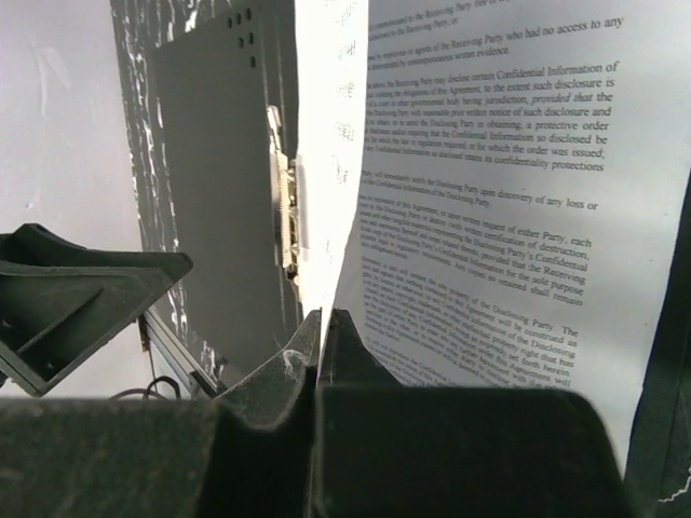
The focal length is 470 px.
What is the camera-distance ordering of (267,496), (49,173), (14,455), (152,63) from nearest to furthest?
(14,455) → (267,496) → (152,63) → (49,173)

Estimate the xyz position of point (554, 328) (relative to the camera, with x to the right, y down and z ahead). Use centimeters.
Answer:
(8.0, 2.7, 17.7)

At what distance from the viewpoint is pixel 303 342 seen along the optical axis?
0.360 feet

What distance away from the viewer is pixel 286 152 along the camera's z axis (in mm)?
302

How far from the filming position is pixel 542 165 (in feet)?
0.552

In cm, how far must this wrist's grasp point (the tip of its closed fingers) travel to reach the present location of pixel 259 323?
25.9

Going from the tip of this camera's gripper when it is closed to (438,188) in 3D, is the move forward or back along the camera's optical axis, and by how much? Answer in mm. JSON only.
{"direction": "forward", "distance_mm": 60}

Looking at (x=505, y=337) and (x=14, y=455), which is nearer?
(x=14, y=455)

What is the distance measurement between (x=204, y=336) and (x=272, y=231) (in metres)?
0.243

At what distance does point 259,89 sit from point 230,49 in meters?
0.051

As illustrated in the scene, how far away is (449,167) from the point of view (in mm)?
202

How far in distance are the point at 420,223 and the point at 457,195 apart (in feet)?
0.086

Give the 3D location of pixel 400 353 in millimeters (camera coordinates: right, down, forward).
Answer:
(30, 51, 254)

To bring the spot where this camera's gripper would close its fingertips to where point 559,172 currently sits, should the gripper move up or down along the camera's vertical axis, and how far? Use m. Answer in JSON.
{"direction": "up", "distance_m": 0.050}

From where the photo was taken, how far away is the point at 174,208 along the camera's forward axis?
1.716ft

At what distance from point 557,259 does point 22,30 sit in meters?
0.668

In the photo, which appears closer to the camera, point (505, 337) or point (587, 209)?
point (587, 209)

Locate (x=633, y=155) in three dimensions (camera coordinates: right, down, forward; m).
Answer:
(0.090, -0.032, 0.144)

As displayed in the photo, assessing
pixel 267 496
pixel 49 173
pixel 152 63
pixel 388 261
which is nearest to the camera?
pixel 267 496

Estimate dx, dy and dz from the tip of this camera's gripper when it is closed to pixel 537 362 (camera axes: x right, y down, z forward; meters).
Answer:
(0.083, 0.022, 0.036)

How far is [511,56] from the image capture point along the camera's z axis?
0.556ft

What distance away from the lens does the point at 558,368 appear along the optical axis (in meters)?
0.179

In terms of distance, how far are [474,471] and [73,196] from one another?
73.7 centimetres

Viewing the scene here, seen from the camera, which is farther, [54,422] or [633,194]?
[633,194]

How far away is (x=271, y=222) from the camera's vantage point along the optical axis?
13.53 inches

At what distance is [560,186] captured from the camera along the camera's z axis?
0.538 feet

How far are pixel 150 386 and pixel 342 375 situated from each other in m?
0.805
